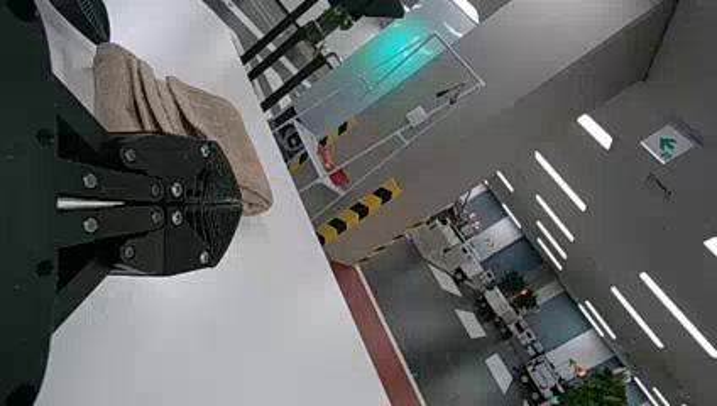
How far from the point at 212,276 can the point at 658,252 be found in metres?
5.536

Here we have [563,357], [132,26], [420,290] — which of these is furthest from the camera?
[563,357]

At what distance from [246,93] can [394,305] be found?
3.317 m

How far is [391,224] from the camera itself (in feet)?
9.334

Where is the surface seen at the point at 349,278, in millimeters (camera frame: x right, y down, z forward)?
(-126, 653, 3125)

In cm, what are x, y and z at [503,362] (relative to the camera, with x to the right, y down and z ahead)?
(286.6, 332.8, 752.4)

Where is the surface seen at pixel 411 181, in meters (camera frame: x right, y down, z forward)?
(0.316, -0.130, 2.437)

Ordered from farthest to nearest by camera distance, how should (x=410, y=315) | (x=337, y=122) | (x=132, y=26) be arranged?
(x=410, y=315), (x=337, y=122), (x=132, y=26)

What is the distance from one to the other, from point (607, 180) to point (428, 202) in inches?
117.23

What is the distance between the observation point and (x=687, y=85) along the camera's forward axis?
238.3 centimetres

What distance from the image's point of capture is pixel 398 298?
4.045 m

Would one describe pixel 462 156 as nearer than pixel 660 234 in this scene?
Yes

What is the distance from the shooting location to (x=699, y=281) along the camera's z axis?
3.941m

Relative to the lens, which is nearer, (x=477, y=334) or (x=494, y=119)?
(x=494, y=119)

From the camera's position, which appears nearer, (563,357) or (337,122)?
(337,122)

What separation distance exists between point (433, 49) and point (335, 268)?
72.46 inches

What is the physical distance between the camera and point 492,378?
5.776 m

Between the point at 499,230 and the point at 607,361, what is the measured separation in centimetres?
535.6

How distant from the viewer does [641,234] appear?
454.5 centimetres

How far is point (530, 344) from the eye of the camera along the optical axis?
1189.9cm

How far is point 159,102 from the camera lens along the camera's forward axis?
419 millimetres

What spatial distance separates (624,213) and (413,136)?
371.6 centimetres

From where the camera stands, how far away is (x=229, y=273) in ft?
1.350
